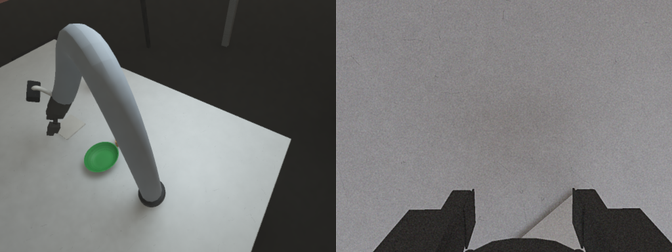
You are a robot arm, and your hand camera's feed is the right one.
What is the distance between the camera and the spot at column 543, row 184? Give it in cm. Maybe 26.6 cm.
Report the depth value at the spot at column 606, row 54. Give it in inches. It's about 14.2 in away.
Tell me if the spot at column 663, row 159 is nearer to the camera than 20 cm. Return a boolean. False
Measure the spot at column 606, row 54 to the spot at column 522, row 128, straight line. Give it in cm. Roughly 17.1 cm.
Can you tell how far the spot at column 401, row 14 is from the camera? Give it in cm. About 36.9 cm from the camera.
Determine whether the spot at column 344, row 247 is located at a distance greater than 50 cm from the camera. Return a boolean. False
